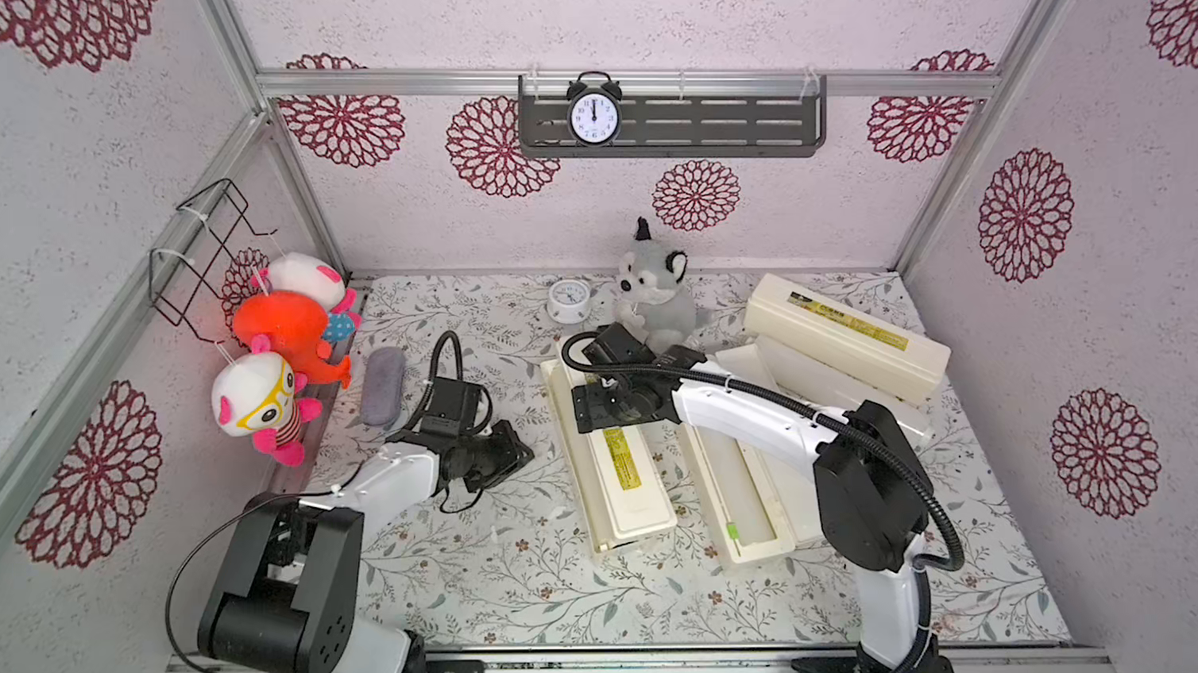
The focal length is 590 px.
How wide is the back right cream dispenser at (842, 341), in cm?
11.7
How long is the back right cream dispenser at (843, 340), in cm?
34.4
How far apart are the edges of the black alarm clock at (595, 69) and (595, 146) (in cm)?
12.3
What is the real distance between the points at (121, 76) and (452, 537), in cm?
72.9
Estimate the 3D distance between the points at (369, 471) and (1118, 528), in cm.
92.7
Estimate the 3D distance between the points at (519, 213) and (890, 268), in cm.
79.7
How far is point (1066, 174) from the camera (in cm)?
85.8
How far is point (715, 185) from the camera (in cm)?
113.6
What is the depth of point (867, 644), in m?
0.655
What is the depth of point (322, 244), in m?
1.191
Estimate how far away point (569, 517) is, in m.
0.915
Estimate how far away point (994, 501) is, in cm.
92.6
